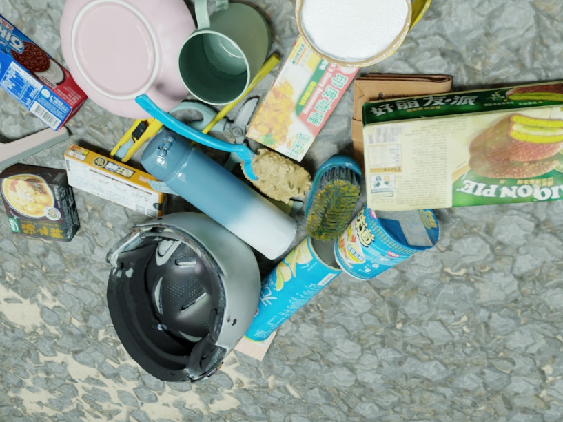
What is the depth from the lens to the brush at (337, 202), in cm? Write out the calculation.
Edge pixels: (347, 156), (318, 239)
Physical size across the view ≈ 11.0 cm
Apparent size = √((347 − 318)² + (239 − 156)²) = 88 px
Focal length ≈ 630 px
Distance = focal length × physical size ÷ apparent size = 630 × 11.0 ÷ 88 = 78.8 cm
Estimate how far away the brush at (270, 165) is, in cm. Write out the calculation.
Edge pixels: (136, 101), (306, 193)
Physical size across the view ≈ 23.6 cm
Apparent size = √((306 − 136)² + (193 − 101)²) = 193 px
Distance = focal length × physical size ÷ apparent size = 630 × 23.6 ÷ 193 = 77.0 cm
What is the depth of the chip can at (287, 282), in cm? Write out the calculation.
Edge pixels: (245, 335), (334, 255)
Physical size across the view ≈ 17.2 cm
Apparent size = √((334 − 245)² + (335 − 255)²) = 120 px
Distance = focal length × physical size ÷ apparent size = 630 × 17.2 ÷ 120 = 90.3 cm
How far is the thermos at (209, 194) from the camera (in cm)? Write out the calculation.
Edge pixels: (148, 142), (289, 246)
Physical size across the view ≈ 22.6 cm
Apparent size = √((289 − 148)² + (246 − 142)²) = 175 px
Distance = focal length × physical size ÷ apparent size = 630 × 22.6 ÷ 175 = 81.4 cm
